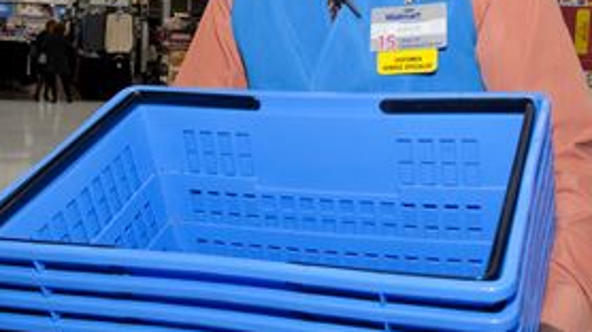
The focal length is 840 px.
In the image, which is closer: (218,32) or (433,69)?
(433,69)

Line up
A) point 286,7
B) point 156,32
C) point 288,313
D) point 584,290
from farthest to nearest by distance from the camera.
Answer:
point 156,32 → point 286,7 → point 584,290 → point 288,313

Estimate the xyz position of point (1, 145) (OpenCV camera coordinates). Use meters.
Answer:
(-3.66, -0.24, 10.07)

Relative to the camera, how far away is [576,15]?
173 inches

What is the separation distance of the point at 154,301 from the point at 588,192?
20.9 inches

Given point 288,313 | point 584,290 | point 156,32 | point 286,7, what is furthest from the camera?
point 156,32

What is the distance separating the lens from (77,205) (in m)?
0.96

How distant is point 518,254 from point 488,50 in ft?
1.51

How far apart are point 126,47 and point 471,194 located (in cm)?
1764

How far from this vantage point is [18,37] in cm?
2259

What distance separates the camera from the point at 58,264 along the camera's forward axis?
0.71m

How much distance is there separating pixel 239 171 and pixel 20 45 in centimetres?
2229

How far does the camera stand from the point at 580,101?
3.41 ft

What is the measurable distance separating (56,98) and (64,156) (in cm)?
1856

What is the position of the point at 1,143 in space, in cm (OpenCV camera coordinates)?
(-374, -27, 1030)

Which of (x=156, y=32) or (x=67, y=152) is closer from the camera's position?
(x=67, y=152)

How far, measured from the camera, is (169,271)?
667 millimetres

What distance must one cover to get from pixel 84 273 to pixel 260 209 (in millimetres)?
398

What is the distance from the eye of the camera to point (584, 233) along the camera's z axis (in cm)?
95

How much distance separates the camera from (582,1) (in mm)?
4576

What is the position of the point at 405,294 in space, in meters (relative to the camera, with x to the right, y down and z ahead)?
(0.08, 0.09, 0.61)

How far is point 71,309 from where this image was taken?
0.71m
